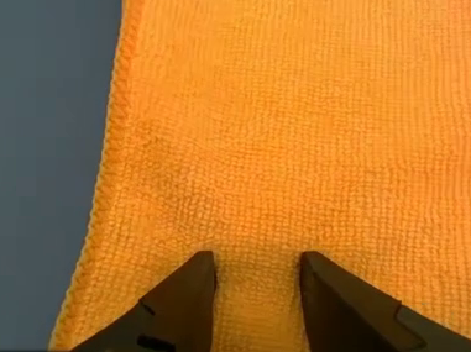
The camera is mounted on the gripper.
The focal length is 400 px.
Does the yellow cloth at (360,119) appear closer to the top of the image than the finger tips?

Yes.

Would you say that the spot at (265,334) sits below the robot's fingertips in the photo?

Yes.

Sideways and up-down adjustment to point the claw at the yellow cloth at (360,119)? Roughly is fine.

3 cm right, 4 cm up.

